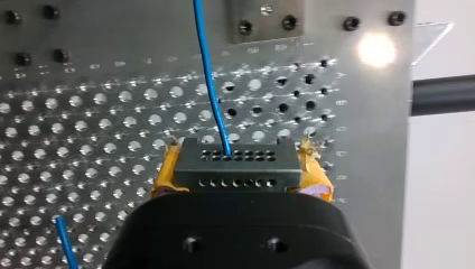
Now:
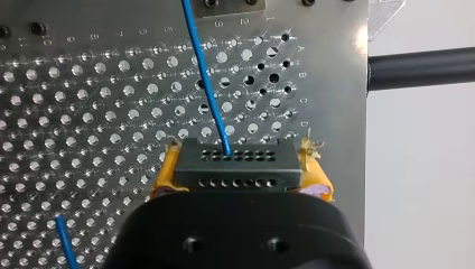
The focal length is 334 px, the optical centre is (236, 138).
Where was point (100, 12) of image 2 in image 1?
[126, 39]
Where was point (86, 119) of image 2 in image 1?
[109, 149]
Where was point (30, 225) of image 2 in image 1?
[46, 261]
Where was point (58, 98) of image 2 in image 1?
[79, 127]
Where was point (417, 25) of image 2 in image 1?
[459, 48]
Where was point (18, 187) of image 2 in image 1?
[34, 221]
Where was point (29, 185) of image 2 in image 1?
[46, 219]
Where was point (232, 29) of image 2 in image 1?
[267, 55]
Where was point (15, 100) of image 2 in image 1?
[33, 130]
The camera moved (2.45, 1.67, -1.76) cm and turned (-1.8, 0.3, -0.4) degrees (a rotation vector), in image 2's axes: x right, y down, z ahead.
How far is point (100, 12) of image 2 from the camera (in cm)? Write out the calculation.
In image 1: (126, 39)
Lens distortion: small
With the camera's turn undone = (126, 39) rotated by (1.8, -0.3, 0.4) degrees = (124, 27)
Shift in x = 124 - 100 = 24 px
Pixels from centre = 124 - 236 = -112 px
Depth = (focal length * move right - pixels from centre * move ahead) / shift = (334 * 2.45 - (-112) * (-1.76)) / 24 = (818.3 - 197.12) / 24 = 621.18 / 24 = 25.9 cm
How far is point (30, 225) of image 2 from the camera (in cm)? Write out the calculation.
In image 1: (46, 261)
Lens distortion: small
With the camera's turn undone = (46, 261) rotated by (1.8, -0.3, 0.4) degrees = (45, 248)
Shift in y = 248 - 225 = 23 px
Pixels from centre = 248 - 138 = 110 px
Depth = (focal length * move down - pixels from centre * move ahead) / shift = (334 * 1.67 - 110 * (-1.76)) / 23 = (557.78 - (-193.6)) / 23 = 751.38 / 23 = 32.7 cm
